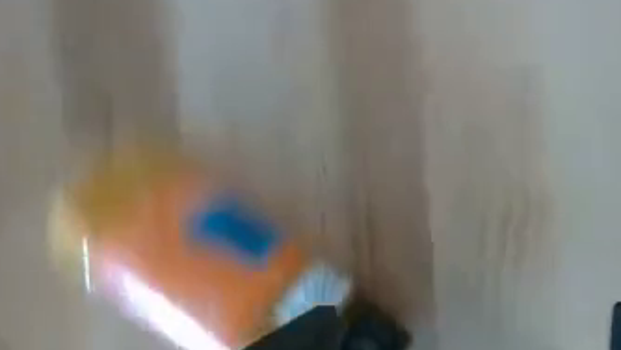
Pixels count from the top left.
From where the camera sits, does point x=30, y=21 lie nearer than point x=404, y=43?
Answer: no
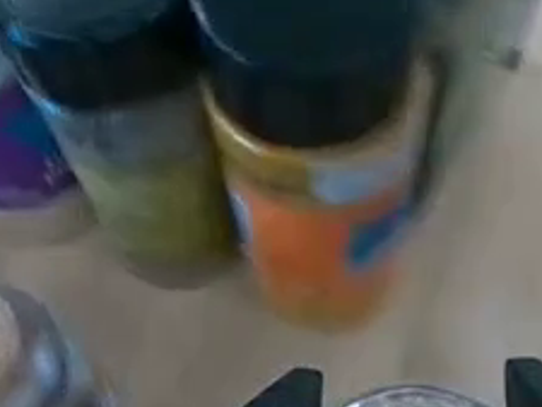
From where the camera sits, does point x=444, y=266 lie nearer than point x=295, y=167?
Answer: no
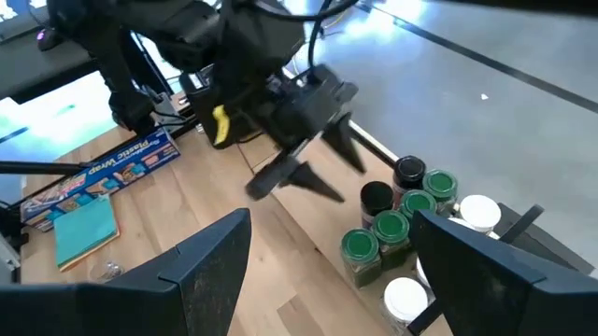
From where the camera sits, does point x=419, y=133 lie nearer than point x=464, y=189?
Answer: no
